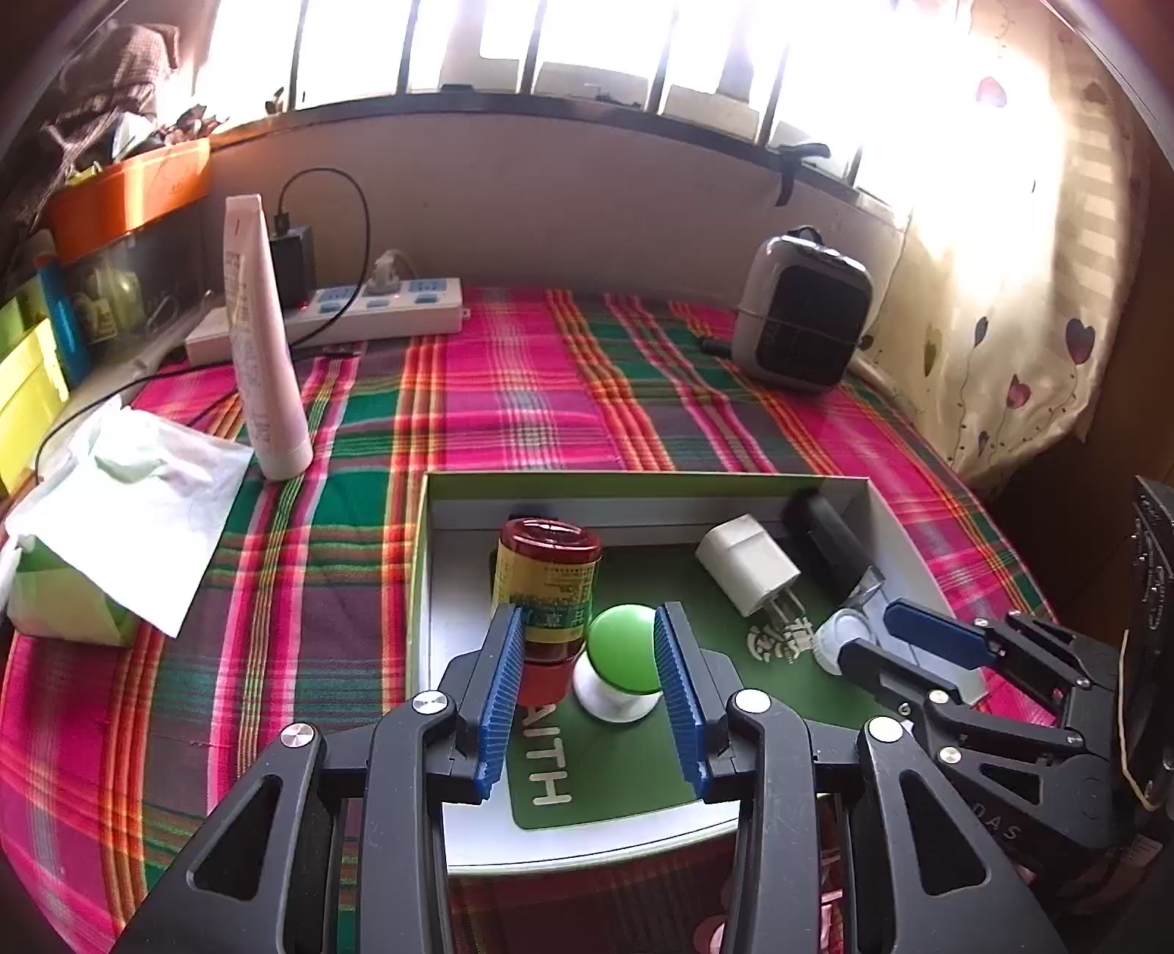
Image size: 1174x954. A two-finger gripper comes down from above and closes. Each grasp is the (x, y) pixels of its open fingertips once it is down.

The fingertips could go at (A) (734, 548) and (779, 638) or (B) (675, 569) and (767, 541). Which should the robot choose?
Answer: B

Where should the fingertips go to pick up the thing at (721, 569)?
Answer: [[687, 543], [768, 625]]

